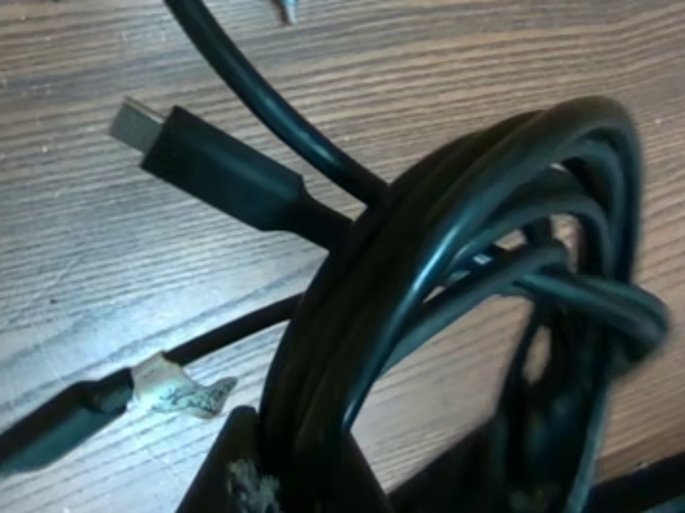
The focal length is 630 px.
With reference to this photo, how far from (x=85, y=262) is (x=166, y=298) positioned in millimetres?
35

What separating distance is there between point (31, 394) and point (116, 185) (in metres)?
0.093

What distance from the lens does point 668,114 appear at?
30.1 centimetres

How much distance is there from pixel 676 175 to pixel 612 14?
3.74 inches

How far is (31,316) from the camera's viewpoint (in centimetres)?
23.0

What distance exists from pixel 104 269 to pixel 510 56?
0.603ft

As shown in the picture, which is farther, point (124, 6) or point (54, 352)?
point (54, 352)

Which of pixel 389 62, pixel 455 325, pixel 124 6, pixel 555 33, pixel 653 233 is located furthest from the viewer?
pixel 653 233

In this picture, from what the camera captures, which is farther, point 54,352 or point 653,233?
point 653,233

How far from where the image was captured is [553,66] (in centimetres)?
26.7

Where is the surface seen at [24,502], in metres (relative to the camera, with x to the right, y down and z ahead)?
(-0.135, 0.105, 0.261)

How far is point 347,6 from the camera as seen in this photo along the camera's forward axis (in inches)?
8.88

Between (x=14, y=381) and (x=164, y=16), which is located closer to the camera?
(x=164, y=16)

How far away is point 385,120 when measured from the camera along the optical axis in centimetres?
25.0

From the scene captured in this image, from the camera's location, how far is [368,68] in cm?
23.8

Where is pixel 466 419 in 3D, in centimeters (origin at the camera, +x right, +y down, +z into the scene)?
(6.4, 8.4, 33.3)

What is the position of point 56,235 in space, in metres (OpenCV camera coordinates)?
(-0.104, -0.008, 0.221)

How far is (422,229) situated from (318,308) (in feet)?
0.062

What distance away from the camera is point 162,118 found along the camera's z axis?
8.09 inches

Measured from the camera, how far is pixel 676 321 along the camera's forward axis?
363mm

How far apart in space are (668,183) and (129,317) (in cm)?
26.4

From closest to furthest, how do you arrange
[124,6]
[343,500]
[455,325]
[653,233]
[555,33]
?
[343,500] → [124,6] → [555,33] → [455,325] → [653,233]

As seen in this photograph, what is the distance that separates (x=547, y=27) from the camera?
0.259 m
